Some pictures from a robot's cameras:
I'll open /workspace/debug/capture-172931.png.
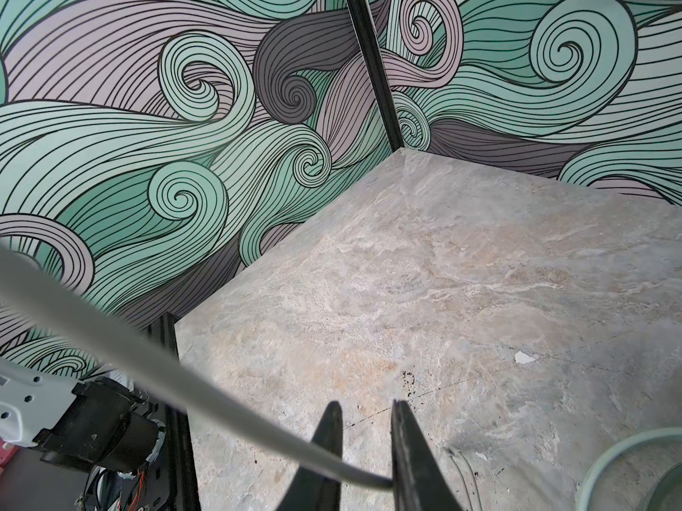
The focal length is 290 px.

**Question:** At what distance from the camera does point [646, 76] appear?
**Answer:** I'd say 33.4 centimeters.

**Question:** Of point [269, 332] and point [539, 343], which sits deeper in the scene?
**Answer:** Farther: point [269, 332]

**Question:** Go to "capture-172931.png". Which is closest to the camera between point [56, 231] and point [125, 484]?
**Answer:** Should be point [125, 484].

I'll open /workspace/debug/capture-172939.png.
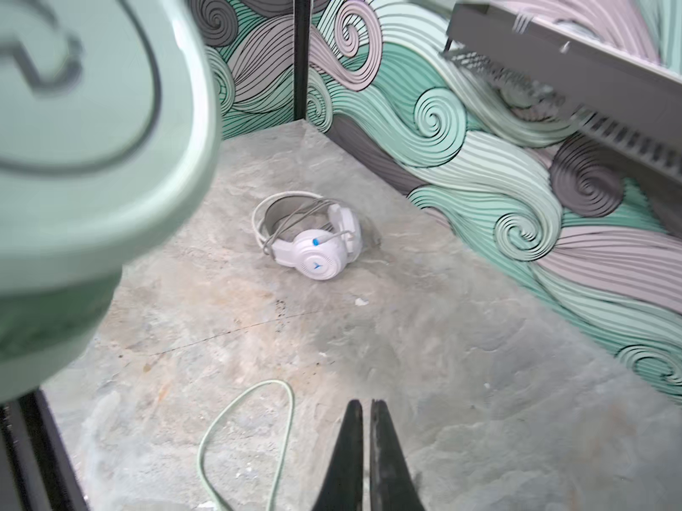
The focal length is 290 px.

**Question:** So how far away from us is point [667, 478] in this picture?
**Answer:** It's roughly 40.2 centimeters from the lens.

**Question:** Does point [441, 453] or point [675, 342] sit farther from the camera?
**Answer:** Point [675, 342] sits farther back.

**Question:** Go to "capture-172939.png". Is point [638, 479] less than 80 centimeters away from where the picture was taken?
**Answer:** yes

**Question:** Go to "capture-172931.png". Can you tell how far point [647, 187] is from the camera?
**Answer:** The camera is 39.3 centimeters from point [647, 187].

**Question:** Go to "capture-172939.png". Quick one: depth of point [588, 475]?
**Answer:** Approximately 39.4 centimeters.

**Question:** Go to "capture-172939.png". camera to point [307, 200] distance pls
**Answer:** It's about 63.4 centimeters away.

